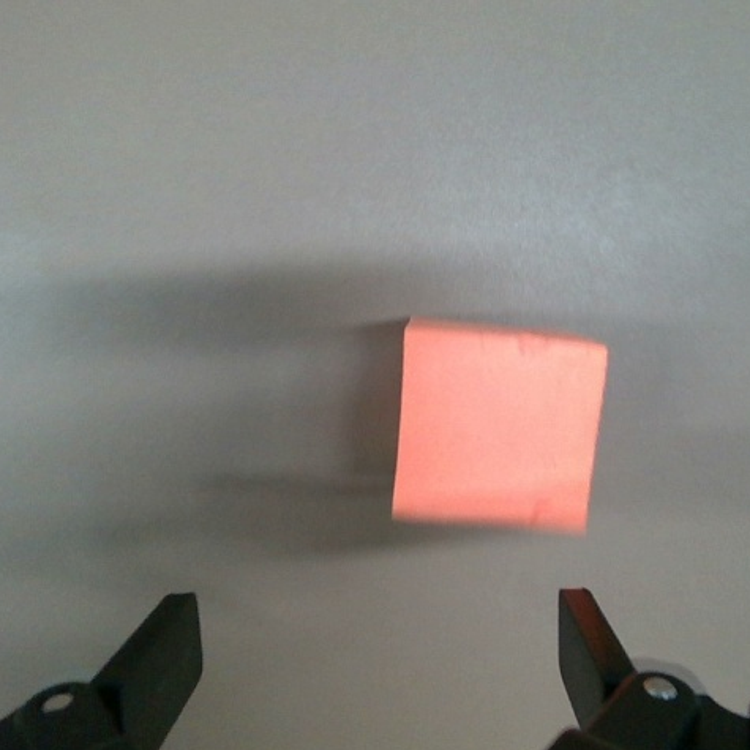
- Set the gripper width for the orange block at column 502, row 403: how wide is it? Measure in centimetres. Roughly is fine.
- 6cm
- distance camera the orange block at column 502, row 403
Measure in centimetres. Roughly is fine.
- 20cm
